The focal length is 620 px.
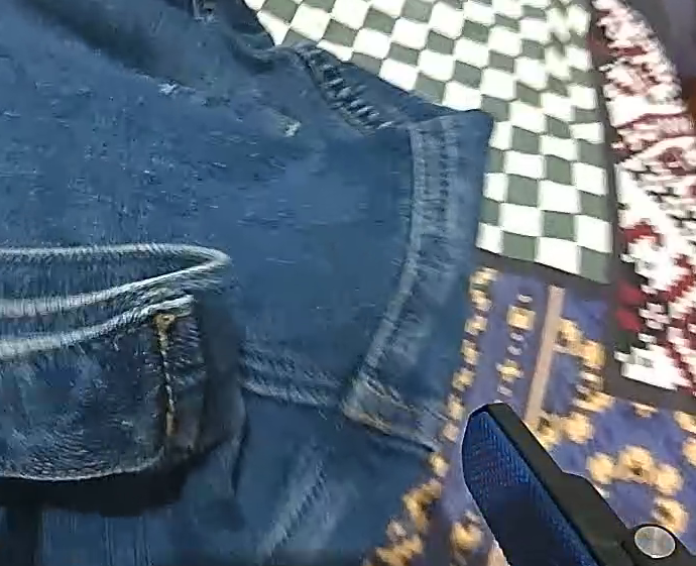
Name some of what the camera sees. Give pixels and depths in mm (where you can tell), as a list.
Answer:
- jacket (17, 114): 172 mm
- folded sleeve cuff (17, 366)
- bare bedcover (411, 23): 272 mm

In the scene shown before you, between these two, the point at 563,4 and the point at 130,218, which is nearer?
the point at 130,218

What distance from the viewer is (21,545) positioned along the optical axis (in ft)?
0.407

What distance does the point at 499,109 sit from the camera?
0.256 metres

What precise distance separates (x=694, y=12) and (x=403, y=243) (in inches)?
51.77

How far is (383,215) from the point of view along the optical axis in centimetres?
17.7

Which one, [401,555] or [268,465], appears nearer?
[268,465]

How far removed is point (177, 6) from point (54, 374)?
147 mm

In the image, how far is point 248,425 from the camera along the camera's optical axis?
0.494ft

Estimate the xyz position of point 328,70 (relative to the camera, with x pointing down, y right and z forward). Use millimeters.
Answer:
(-77, -5, 218)

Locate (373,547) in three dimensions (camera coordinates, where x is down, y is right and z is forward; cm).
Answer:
(7.0, 1.0, 15.5)

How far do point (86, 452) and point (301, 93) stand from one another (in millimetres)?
139

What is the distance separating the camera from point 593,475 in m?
0.183

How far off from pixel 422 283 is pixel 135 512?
9.6 cm

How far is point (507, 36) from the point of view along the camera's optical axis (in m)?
0.281

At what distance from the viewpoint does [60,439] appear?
12.4 centimetres

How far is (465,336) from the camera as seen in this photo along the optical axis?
0.601ft

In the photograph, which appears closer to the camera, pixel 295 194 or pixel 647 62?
pixel 295 194
